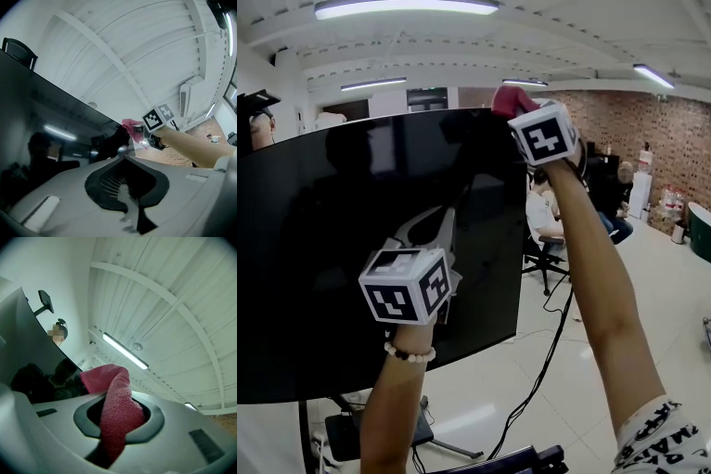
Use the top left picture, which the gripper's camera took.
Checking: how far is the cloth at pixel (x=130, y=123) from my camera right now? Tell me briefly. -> Looks like 33 centimeters.
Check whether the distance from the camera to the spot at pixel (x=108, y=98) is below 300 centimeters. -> Yes.
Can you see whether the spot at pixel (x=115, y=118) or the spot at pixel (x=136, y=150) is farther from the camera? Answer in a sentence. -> The spot at pixel (x=136, y=150) is farther.
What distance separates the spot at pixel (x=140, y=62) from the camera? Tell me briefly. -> Approximately 102 centimeters.
